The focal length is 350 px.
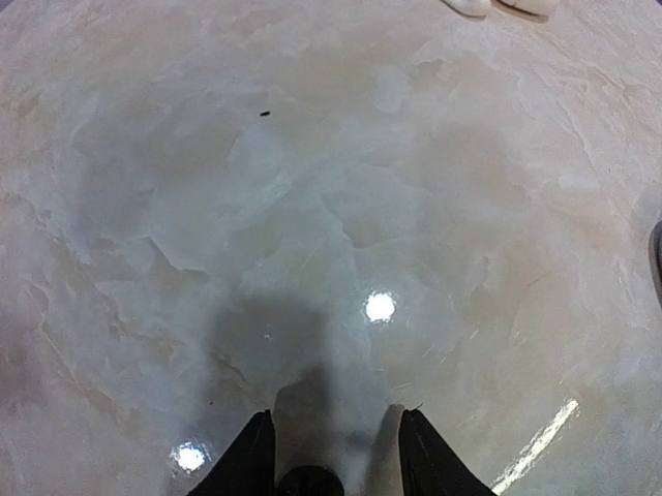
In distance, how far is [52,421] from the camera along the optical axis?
95mm

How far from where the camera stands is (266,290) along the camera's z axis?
110 millimetres

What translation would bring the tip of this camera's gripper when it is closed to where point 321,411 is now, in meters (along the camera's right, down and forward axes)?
(-0.005, -0.002, 0.008)

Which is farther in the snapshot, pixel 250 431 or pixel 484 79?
pixel 484 79

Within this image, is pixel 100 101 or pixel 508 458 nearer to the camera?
pixel 508 458

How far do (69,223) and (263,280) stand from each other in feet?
0.282

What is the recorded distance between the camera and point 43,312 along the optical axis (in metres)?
0.106

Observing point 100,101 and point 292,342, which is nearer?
point 292,342

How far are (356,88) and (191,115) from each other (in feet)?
0.217

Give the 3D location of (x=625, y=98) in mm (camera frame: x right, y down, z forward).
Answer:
(163, -82, 137)

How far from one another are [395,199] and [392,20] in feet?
0.306

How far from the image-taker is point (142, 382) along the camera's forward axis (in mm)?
102

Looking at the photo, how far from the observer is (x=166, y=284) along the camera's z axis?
0.110m

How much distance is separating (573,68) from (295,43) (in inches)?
5.63

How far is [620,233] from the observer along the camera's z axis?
117mm

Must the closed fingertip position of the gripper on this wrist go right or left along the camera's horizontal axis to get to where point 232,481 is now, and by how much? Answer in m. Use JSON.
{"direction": "left", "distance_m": 0.022}

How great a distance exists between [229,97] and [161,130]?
3.0 centimetres

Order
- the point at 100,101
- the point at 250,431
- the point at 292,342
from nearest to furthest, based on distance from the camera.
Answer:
the point at 250,431
the point at 292,342
the point at 100,101

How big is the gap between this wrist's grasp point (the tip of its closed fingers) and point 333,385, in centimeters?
1.4

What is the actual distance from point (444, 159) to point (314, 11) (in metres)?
0.095

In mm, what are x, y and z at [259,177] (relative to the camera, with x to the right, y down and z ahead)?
(-25, -24, 120)

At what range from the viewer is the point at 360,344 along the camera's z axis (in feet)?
0.350

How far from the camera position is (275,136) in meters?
0.124

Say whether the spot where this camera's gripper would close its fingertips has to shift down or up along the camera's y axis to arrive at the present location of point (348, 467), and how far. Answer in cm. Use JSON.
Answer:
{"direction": "down", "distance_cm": 1.7}

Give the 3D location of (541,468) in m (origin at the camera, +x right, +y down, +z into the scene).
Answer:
(0.076, 0.081, 0.095)

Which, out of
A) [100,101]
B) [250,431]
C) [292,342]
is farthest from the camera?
[100,101]

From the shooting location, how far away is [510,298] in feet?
0.363
